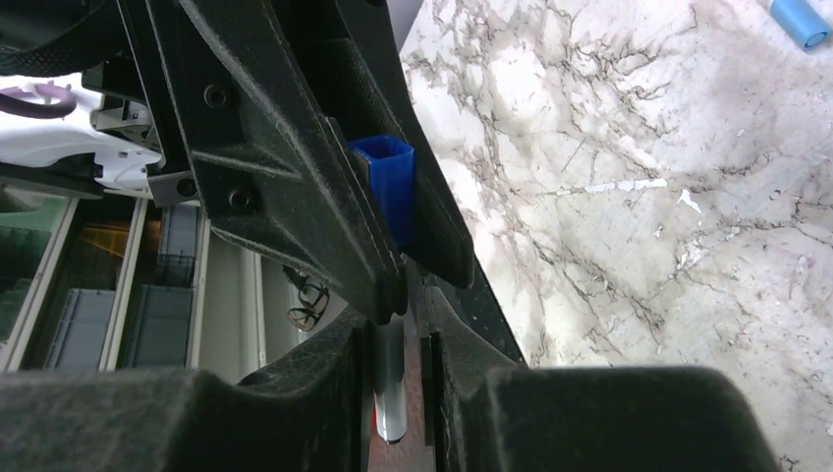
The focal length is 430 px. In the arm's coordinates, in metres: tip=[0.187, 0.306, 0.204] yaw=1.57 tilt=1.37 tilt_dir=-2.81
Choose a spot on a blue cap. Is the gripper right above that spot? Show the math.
Blue cap: at (810, 25)
Spot straight below the gripper: (688, 321)
Gap right in the image ≈ 0.090 m
Gap up in the image ≈ 0.135 m
Image right, in the arm's axes = (cos(yaw), sin(yaw)) = (cos(1.57), sin(1.57)) = (0.001, 1.000)
Image up, in the arm's axes = (-sin(yaw), cos(yaw)) = (-1.000, 0.001)
Move = gap right · image right + gap up · image up = 0.090 · (0.001, 1.000) + 0.135 · (-1.000, 0.001) = (-0.135, 0.090) m
New position = tip + move = (0.187, 0.306) + (-0.135, 0.090) = (0.052, 0.396) m
Distance to move = √((-0.135)² + 0.090²) = 0.162 m
Lined up (within 0.02 m)? 0.162 ≥ 0.02, so no
